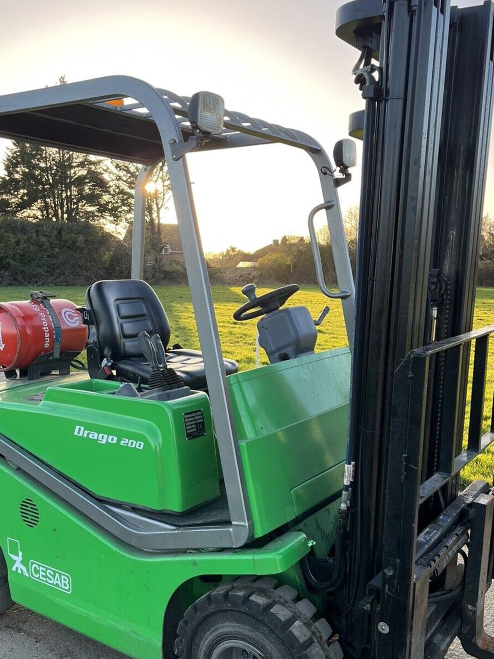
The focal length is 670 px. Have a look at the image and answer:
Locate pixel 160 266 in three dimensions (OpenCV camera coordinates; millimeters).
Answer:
(-944, -691, 7386)

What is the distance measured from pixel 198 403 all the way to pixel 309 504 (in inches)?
24.6

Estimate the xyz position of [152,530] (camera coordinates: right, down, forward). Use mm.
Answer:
(-392, 830, 2738)

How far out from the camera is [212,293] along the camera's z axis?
2.61 metres

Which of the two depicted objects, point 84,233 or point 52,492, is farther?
point 84,233

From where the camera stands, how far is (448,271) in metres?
2.84

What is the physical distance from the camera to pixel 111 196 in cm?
3387

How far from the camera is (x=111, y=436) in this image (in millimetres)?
2852

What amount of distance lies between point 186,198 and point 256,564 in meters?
1.35

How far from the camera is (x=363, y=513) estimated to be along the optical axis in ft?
8.45

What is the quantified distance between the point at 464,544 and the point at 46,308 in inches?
98.6

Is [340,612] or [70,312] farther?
[70,312]

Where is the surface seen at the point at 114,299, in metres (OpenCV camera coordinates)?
(-0.75, -0.17, 3.79)

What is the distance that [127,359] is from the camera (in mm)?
3757

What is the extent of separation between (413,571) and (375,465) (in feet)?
1.51

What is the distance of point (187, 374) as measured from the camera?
11.7 ft

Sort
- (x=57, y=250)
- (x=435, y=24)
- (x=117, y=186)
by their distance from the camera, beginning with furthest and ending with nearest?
(x=117, y=186) > (x=57, y=250) > (x=435, y=24)

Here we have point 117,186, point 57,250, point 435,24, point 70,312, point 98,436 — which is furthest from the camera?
point 117,186

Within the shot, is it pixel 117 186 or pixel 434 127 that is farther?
pixel 117 186

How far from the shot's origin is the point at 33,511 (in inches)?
124

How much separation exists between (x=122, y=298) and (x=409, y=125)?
1979mm

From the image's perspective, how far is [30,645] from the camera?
128 inches

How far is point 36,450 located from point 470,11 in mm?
2642
